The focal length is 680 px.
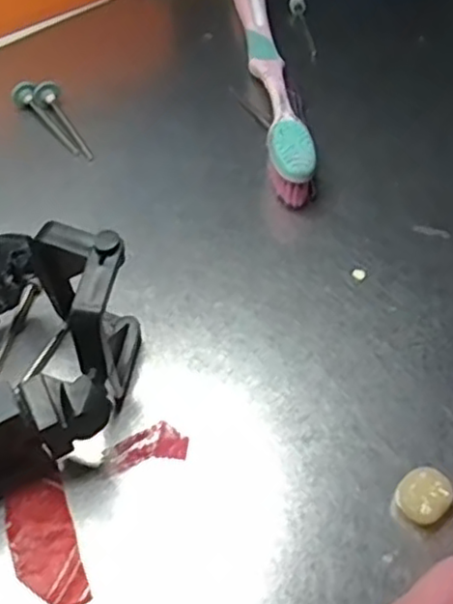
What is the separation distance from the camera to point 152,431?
0.17m

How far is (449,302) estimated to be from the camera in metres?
0.20

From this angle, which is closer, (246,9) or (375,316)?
(375,316)

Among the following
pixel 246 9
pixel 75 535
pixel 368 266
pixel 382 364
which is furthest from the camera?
pixel 246 9

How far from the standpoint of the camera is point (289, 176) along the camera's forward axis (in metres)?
0.21

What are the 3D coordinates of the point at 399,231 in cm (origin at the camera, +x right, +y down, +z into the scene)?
(5.6, -2.3, 22.0)

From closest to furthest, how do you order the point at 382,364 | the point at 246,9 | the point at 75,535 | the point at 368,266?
the point at 75,535
the point at 382,364
the point at 368,266
the point at 246,9

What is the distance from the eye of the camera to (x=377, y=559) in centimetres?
15.8

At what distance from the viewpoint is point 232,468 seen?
17.0cm

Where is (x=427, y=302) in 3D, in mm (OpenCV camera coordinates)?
(59, 0, 202)

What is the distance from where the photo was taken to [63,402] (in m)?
0.15

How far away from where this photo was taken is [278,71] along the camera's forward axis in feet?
0.84

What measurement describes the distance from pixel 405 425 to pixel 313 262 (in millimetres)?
58

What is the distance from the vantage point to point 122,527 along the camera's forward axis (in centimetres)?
16.1

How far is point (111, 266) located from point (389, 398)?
8.2 cm

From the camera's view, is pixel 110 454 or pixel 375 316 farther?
pixel 375 316

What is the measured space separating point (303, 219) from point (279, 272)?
0.02 m

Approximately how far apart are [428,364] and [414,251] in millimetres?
42

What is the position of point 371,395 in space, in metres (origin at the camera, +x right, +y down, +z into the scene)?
(0.038, 0.024, 0.183)

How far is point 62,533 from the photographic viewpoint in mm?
159

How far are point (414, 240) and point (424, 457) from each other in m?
0.07

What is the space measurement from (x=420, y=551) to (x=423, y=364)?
0.05 metres

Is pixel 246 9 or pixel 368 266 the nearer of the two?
pixel 368 266
